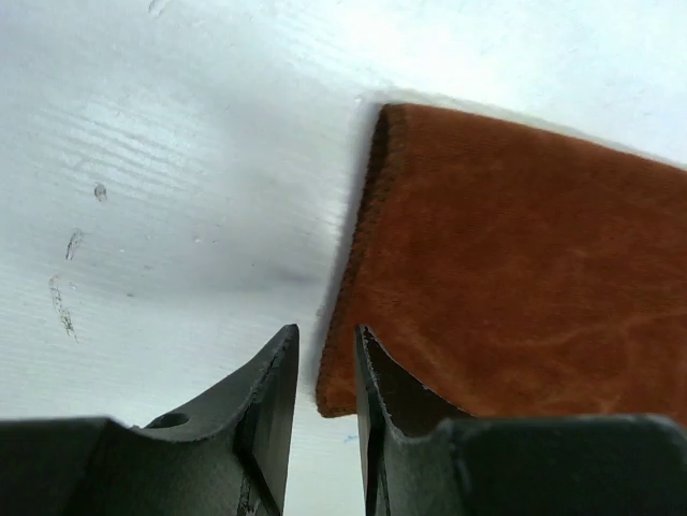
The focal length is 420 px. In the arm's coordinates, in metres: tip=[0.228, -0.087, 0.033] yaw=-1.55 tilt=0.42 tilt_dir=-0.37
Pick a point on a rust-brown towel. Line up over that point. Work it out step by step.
Rust-brown towel: at (516, 271)
Spot straight below the gripper: (318, 291)
Error right in the picture ≈ 0.085 m
Error up in the picture ≈ 0.006 m
Picture right, in the arm's axes = (cos(yaw), sin(yaw)) = (cos(-1.55), sin(-1.55)) = (0.021, -1.000)
Picture up, in the arm's axes = (-sin(yaw), cos(yaw)) = (1.000, 0.021)
Move = error right × picture right + error up × picture up = 0.085 × (0.021, -1.000) + 0.006 × (1.000, 0.021) = (0.008, -0.085) m
Target = tip + move = (0.228, -0.087) + (0.008, -0.085) = (0.236, -0.172) m
Length of the move = √(0.008² + (-0.085)²) = 0.085 m
Lined up before moving (within 0.02 m)? 0.085 ≥ 0.02, so no
